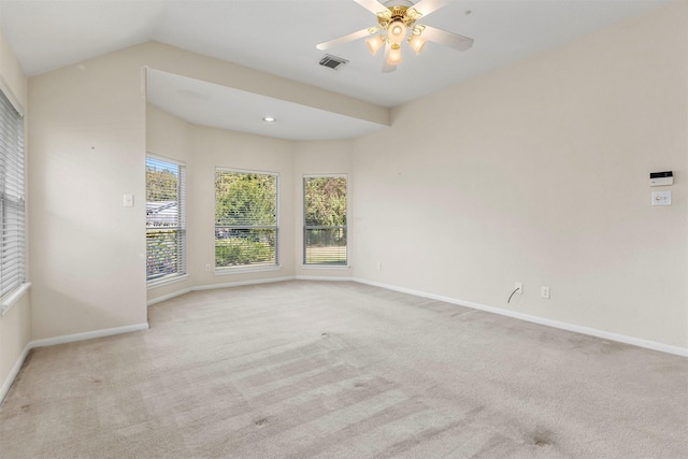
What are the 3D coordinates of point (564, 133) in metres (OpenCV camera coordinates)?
(2.23, -0.97, 3.50)

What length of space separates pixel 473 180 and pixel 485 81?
1191 millimetres

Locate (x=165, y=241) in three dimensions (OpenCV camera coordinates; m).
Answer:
(-2.55, 0.17, 4.95)

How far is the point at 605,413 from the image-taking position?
78.0 inches

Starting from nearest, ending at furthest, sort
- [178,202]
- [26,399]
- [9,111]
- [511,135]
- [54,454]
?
1. [54,454]
2. [26,399]
3. [9,111]
4. [511,135]
5. [178,202]

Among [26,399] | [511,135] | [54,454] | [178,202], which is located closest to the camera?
[54,454]

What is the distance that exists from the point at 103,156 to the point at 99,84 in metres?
0.68

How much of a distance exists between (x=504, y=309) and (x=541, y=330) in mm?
576

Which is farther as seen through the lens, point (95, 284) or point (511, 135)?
point (511, 135)

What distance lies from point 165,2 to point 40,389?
300 cm

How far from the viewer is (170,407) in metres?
2.05

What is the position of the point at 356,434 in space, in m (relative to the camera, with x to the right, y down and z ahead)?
(0.06, 1.06, 1.78)

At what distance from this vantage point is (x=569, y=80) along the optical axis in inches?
136

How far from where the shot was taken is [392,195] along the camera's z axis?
18.2ft

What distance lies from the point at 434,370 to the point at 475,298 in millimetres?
2041

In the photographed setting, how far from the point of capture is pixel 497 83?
4090mm

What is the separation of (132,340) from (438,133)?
4.32 metres

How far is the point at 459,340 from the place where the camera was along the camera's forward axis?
3.22 m

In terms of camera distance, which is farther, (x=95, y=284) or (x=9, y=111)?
(x=95, y=284)

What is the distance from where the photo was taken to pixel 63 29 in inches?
102

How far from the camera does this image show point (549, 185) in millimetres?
3629

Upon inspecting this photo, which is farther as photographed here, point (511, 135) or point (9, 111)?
point (511, 135)

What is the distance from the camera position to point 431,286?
193 inches
